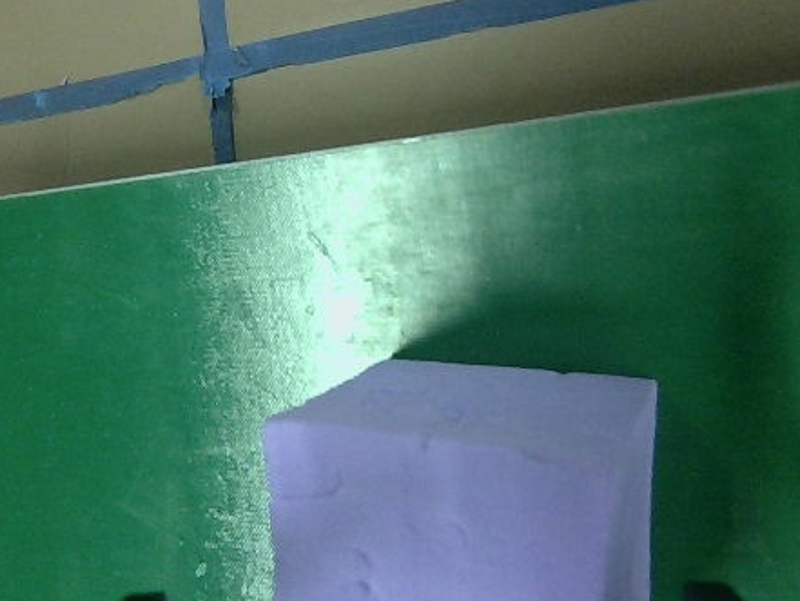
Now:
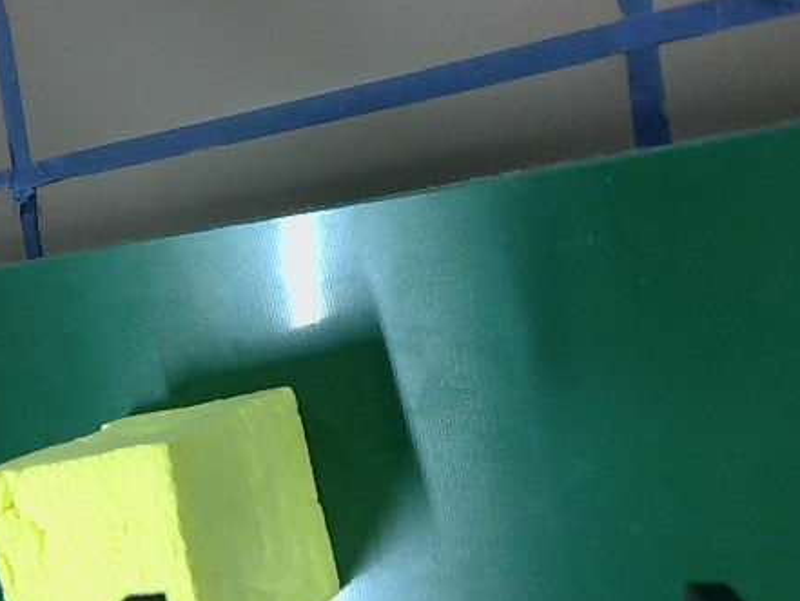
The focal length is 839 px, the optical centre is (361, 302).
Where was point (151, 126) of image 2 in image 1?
[397, 1]
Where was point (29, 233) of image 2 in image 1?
[221, 136]
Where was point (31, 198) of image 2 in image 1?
[227, 93]
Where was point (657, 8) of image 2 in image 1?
out of view
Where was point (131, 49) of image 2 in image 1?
out of view
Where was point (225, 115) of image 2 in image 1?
out of view
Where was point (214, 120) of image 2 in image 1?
out of view
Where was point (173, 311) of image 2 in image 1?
[513, 230]
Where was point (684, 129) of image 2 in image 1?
out of view
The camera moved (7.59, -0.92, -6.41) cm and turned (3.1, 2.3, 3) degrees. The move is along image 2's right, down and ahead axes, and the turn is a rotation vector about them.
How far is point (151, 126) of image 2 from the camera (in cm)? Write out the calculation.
In image 1: (397, 1)
Lens distortion: small
With the camera's turn undone = (397, 1) rotated by (-3.1, -2.3, -3) degrees = (349, 51)
Parallax in x = 349 - 151 = 198 px
Pixels from centre = 349 - 361 = -12 px
Depth = (focal length * move right - pixels from centre * move ahead) / parallax = (839 * 7.59 - (-12) * (-6.41)) / 198 = (6368.01 - 76.92) / 198 = 6291.09 / 198 = 31.8 cm
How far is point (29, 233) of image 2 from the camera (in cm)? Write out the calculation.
In image 1: (221, 136)
Lens distortion: small
With the camera's turn undone = (221, 136) rotated by (-3.1, -2.3, -3) degrees = (180, 190)
Parallax in x = 180 - 29 = 151 px
Pixels from centre = 180 - 361 = -181 px
Depth = (focal length * move right - pixels from centre * move ahead) / parallax = (839 * 7.59 - (-181) * (-6.41)) / 151 = (6368.01 - 1160.21) / 151 = 5207.8 / 151 = 34.5 cm
